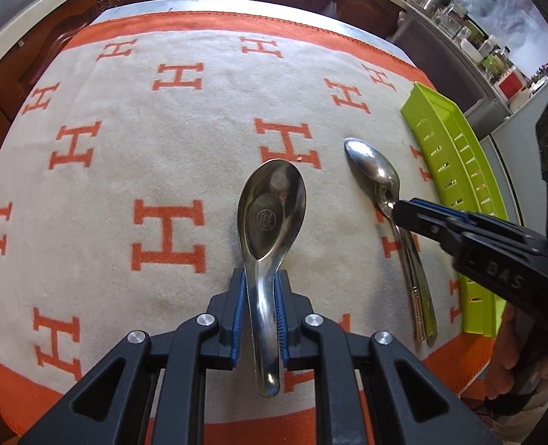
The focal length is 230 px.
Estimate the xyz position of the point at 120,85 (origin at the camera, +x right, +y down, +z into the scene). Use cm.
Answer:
(-14.1, -12.6, 14.8)

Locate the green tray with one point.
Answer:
[450,136]

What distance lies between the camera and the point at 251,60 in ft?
0.639

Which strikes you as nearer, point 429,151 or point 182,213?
point 182,213

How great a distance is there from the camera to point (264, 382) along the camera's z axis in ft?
0.277

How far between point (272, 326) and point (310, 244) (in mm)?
63

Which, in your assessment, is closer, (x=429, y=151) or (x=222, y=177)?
(x=222, y=177)

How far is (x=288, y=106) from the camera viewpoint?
18.3 centimetres

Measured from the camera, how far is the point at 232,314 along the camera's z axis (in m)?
0.084

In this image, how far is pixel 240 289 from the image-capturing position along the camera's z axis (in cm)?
10.2

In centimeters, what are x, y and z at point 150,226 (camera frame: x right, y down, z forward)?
(-7.5, 0.3, 12.4)

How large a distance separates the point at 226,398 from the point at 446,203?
0.262m

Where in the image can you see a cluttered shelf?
(491, 54)

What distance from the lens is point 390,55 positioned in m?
0.312

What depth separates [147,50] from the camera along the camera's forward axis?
170 mm

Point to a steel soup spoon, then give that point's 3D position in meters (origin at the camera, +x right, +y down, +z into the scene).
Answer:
(272, 212), at (-0.001, -0.006, 0.127)

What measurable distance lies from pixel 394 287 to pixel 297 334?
11.6cm

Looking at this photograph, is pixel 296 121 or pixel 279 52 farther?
pixel 279 52

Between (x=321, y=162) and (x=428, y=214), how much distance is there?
0.297ft

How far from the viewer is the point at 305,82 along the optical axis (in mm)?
202
